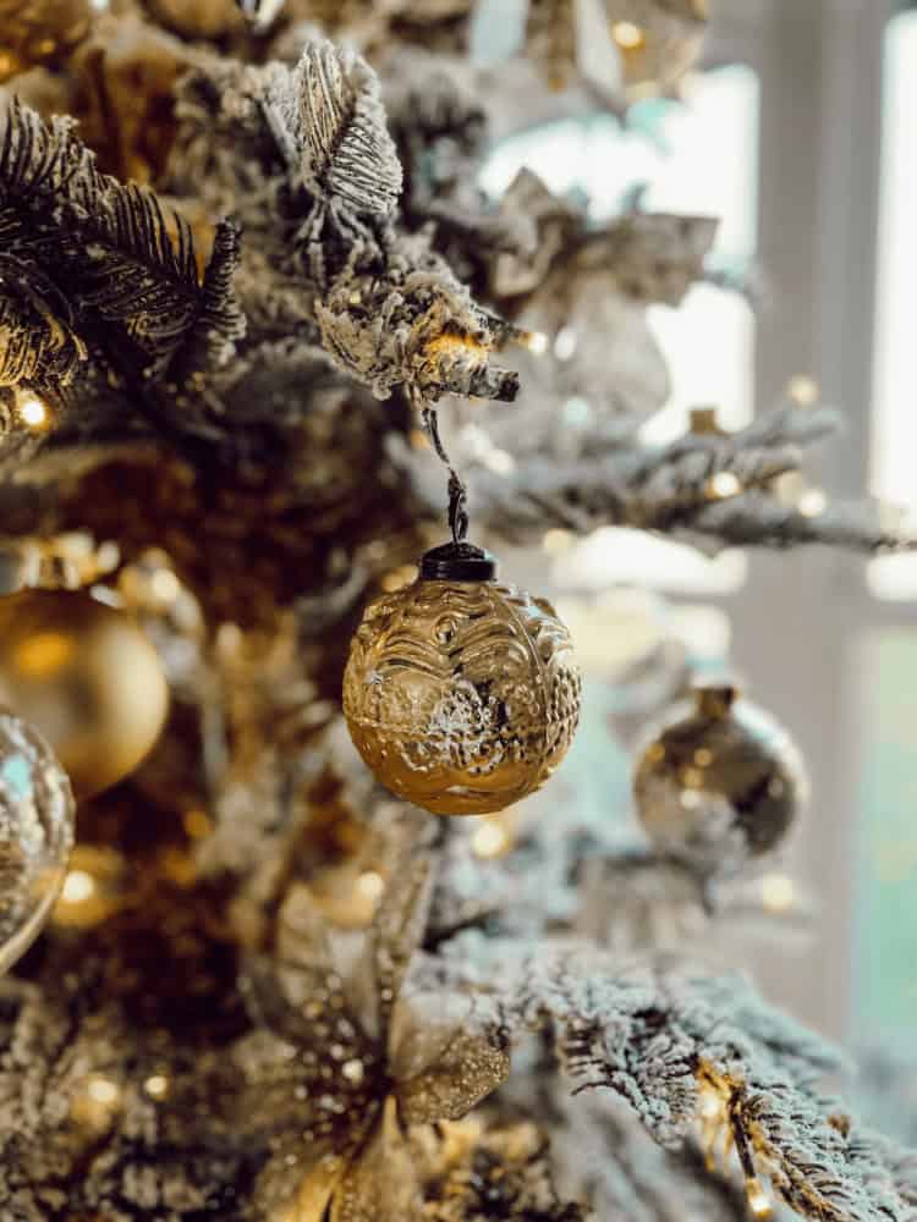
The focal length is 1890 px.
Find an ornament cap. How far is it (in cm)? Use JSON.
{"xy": [457, 563], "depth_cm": 58.9}
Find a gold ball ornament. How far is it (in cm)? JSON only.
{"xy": [461, 688], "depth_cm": 56.9}
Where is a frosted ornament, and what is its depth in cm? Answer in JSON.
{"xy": [717, 783], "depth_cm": 81.7}
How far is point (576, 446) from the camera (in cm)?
79.6
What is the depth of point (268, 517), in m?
0.810
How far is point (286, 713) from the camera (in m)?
0.839
